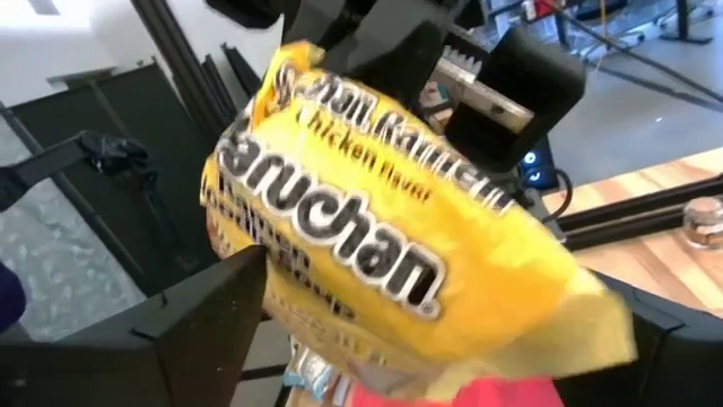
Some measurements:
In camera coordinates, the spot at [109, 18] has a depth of 3.247 m.
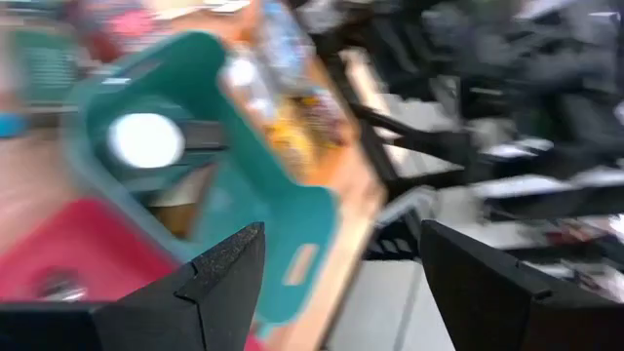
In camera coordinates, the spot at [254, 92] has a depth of 0.435 m.
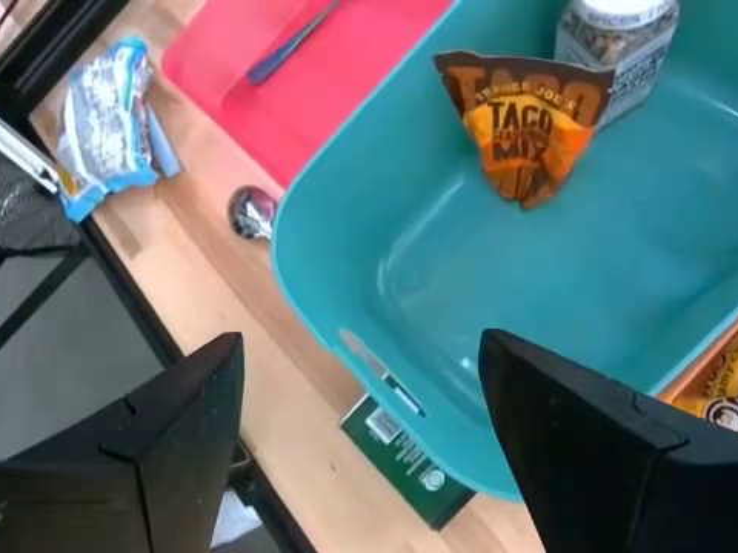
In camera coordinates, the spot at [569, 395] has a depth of 0.077 m.
